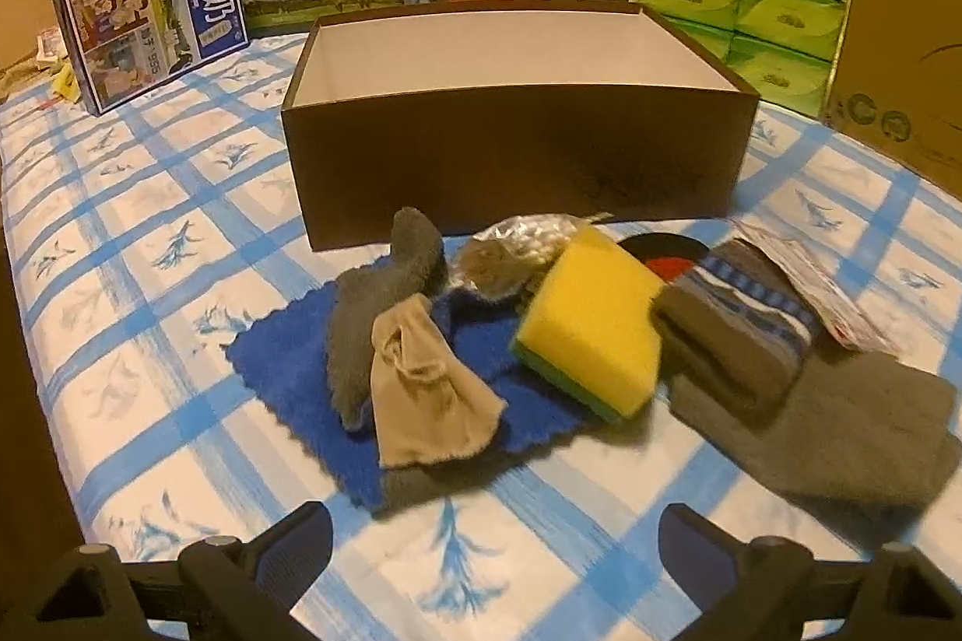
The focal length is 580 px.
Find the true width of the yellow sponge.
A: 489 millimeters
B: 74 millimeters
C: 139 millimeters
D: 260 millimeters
B
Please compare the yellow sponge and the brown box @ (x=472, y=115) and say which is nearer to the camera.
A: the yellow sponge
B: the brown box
A
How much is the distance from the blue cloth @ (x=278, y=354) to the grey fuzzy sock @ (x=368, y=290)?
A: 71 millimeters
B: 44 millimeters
A
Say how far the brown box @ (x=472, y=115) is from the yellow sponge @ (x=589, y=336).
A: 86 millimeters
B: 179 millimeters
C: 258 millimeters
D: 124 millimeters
B
